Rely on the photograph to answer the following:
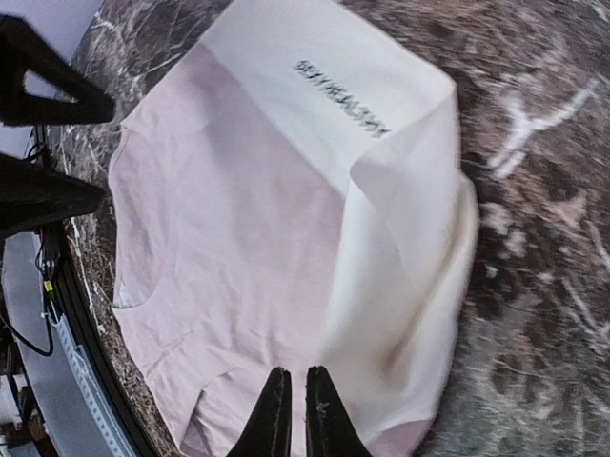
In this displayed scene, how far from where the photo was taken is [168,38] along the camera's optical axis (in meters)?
0.23

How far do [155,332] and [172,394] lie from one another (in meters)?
0.05

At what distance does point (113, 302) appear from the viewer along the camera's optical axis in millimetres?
254

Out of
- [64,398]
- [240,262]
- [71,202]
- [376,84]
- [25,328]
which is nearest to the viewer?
[71,202]

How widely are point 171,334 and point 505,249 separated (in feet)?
0.70

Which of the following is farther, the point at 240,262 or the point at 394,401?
the point at 240,262

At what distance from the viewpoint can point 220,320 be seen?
0.628 ft

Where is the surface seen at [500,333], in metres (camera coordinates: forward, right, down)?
(0.116, 0.088, 0.045)

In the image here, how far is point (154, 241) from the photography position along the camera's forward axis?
0.737 ft

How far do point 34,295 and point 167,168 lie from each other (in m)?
0.43

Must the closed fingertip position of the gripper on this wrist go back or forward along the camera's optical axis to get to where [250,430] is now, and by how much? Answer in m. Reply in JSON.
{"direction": "back", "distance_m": 0.027}

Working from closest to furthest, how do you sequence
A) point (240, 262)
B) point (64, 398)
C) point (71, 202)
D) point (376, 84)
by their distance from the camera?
1. point (71, 202)
2. point (376, 84)
3. point (240, 262)
4. point (64, 398)

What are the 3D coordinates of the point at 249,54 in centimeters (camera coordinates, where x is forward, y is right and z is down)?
(18.2, -2.9, -10.8)

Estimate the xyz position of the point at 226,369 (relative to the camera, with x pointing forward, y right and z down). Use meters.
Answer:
(0.189, -0.044, 0.089)

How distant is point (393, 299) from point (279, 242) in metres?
0.07

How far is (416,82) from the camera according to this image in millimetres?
133

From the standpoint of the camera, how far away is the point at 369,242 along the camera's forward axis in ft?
0.43

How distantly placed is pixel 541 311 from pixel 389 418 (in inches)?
3.28

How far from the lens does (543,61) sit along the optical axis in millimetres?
103

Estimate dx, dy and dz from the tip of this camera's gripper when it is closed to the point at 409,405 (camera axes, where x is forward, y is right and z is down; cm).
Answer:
(3.4, 5.1, 2.8)

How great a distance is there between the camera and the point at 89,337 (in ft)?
0.98

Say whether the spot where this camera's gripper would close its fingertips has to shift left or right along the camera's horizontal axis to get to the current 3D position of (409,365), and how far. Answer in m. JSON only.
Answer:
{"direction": "right", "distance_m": 0.048}

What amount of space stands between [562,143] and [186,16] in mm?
270

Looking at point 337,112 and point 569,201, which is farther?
point 337,112

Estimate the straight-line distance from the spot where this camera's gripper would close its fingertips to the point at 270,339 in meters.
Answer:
0.08

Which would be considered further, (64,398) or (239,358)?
(64,398)

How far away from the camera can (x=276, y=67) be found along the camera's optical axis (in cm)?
17.2
